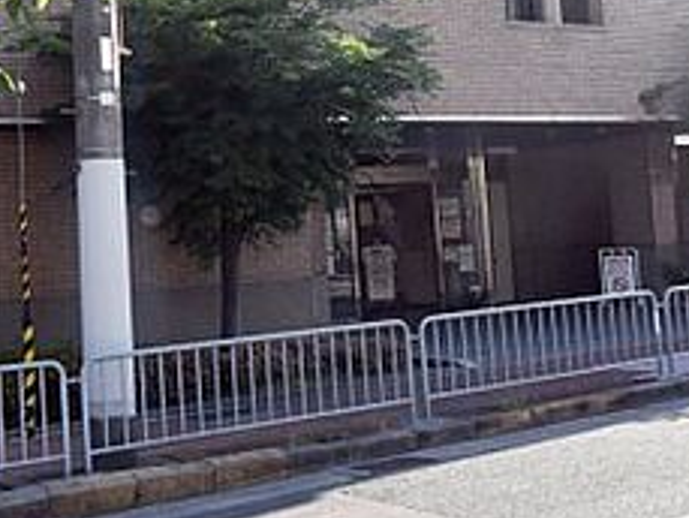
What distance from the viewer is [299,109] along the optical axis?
39.1 feet

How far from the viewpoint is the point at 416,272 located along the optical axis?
20766 millimetres

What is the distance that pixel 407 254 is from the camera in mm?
20779

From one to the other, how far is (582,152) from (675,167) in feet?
5.18

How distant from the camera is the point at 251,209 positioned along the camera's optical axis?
12.4m

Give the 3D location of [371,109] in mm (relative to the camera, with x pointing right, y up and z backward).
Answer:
(286, 1588, -12333)

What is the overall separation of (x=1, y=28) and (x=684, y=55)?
11.8m

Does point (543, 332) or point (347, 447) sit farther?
point (543, 332)

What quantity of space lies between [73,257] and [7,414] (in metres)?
3.97

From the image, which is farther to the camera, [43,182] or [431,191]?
[431,191]

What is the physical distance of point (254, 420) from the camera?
9.96 m

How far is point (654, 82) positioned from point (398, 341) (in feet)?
32.2

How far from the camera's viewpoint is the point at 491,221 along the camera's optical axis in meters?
21.3

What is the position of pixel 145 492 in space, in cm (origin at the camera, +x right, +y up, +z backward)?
(-141, -163, -835)

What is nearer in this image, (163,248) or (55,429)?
(55,429)

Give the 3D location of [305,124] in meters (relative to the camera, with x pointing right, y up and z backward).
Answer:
(-0.41, 1.39, -11.96)

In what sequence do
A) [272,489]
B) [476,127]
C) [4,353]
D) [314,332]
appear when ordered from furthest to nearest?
1. [476,127]
2. [4,353]
3. [314,332]
4. [272,489]

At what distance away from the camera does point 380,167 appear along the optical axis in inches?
774

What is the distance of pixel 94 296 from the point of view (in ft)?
30.2

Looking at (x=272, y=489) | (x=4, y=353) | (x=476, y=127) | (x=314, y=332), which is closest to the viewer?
(x=272, y=489)

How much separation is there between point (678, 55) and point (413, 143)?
15.8ft

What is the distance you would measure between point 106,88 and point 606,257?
29.2 ft

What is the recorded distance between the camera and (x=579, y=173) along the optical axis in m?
21.0
